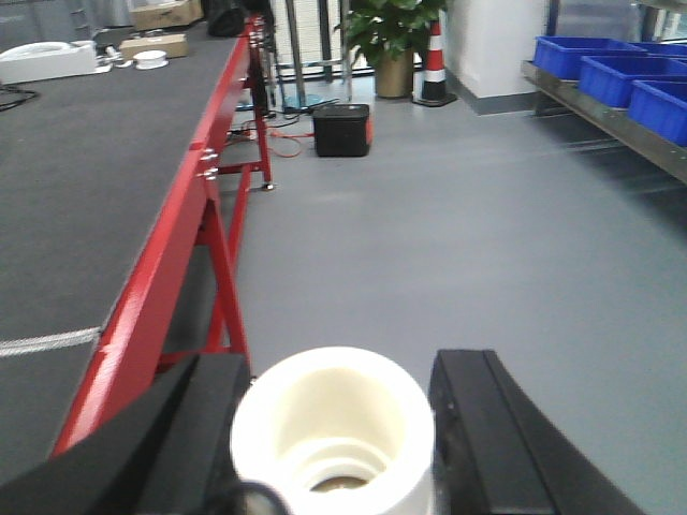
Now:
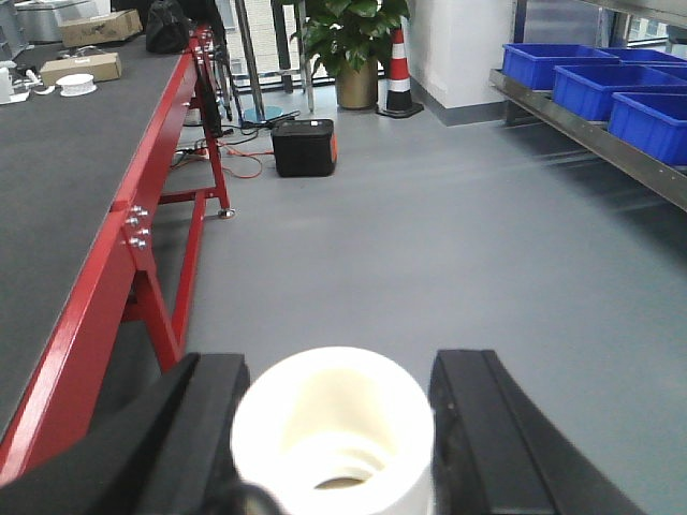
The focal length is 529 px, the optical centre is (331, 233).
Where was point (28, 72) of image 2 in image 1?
[108, 49]
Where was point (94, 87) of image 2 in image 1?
[166, 62]
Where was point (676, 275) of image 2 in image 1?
[685, 250]
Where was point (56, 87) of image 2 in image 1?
[133, 61]
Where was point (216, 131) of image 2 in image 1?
[264, 109]
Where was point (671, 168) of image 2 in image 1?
[682, 149]
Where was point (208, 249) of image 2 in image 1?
[253, 215]
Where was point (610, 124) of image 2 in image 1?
[630, 110]
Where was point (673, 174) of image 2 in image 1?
[683, 154]
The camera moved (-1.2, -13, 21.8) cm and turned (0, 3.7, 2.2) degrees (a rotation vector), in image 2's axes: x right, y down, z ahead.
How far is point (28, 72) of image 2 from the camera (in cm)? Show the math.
Same point in image 1: (108, 49)
Lens distortion: small
Corrected for the turn = (108, 49) rotated by (0, -3.7, -2.2) degrees = (59, 53)
Shift in x = 59 − 28 = 31 px
Pixels from centre = 59 − 331 = -272 px
Depth = (focal length × move right − pixels from centre × move ahead) ÷ shift = (529 × (-1.2) − (-272) × 21.8) ÷ 31 = (-634.8 − (-5929.6)) ÷ 31 = 5294.8 ÷ 31 = 170.8 cm
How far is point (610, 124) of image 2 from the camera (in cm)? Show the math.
Same point in image 1: (630, 110)
Lens distortion: small
Corrected for the turn = (630, 110) rotated by (0, -3.7, -2.2) degrees = (582, 104)
Shift in x = 582 − 610 = -28 px
Pixels from centre = 582 − 331 = 251 px
Depth = (focal length × move right − pixels from centre × move ahead) ÷ shift = (529 × (-1.2) − 251 × 21.8) ÷ (-28) = (-634.8 − 5471.8) ÷ (-28) = -6106.6 ÷ (-28) = 218.1 cm
